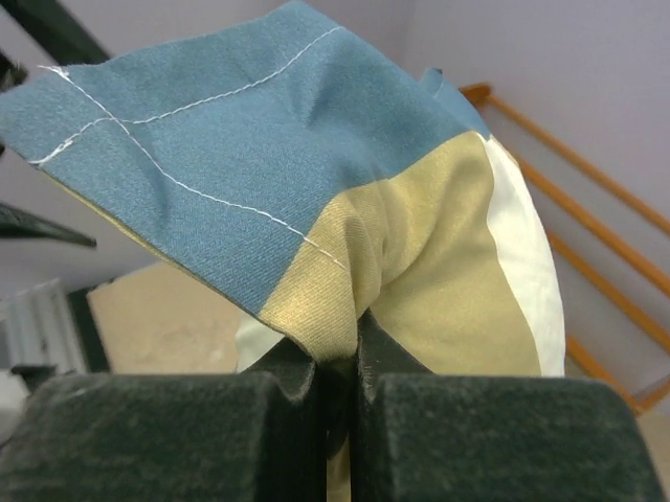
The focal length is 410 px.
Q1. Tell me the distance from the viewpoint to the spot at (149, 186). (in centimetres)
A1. 9.4 cm

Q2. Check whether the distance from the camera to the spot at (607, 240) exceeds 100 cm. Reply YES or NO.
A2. NO

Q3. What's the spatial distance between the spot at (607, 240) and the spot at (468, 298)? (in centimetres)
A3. 45.1 cm

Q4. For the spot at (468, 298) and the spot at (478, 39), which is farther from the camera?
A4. The spot at (478, 39)

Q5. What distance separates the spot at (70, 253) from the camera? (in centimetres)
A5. 69.7 cm

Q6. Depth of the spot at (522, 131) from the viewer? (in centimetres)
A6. 64.2 cm

